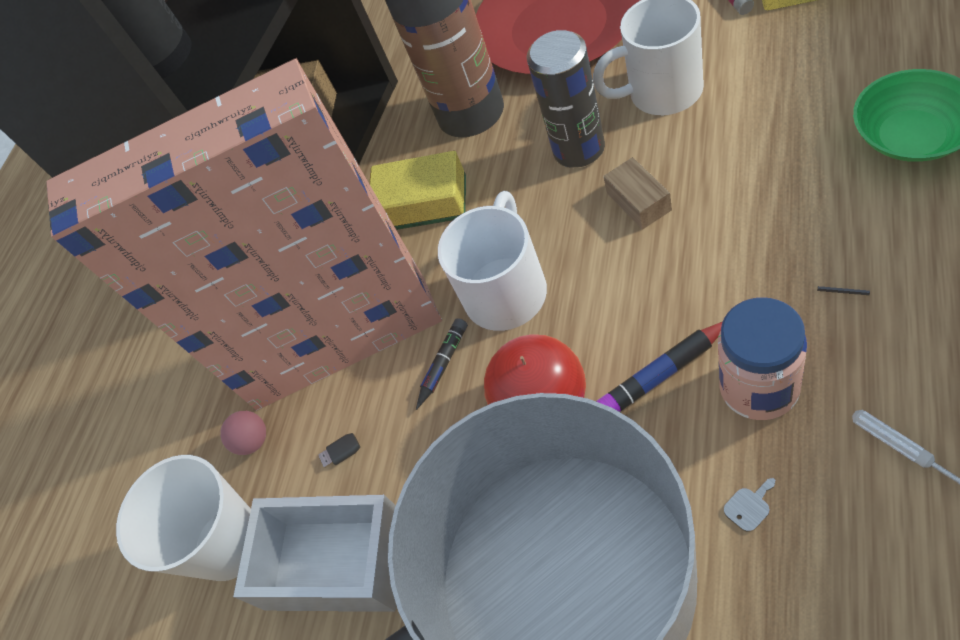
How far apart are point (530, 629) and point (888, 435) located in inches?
11.77

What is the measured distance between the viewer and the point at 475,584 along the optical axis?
637mm

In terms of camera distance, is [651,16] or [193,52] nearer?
[193,52]

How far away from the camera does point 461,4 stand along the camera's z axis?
0.77 m

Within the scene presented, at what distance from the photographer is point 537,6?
0.96 m

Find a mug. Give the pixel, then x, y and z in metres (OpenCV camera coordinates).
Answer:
(659, 68), at (0.169, -0.237, 0.779)

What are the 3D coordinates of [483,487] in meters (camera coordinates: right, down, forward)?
(0.003, 0.135, 0.666)

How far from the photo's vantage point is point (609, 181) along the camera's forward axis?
2.531ft

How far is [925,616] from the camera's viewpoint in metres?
0.55

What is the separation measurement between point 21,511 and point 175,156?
1.461 feet

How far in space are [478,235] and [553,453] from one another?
21.4 cm

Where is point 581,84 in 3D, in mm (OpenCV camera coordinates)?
(90, -209, 735)

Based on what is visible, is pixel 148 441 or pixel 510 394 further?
pixel 148 441

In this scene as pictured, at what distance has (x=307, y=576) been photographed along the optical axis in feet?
2.22

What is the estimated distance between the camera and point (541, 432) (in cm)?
62.9

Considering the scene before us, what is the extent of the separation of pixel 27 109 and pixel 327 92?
0.32 metres

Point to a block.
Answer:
[638, 193]

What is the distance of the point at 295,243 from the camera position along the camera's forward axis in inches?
24.76

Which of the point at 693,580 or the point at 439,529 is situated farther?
the point at 439,529
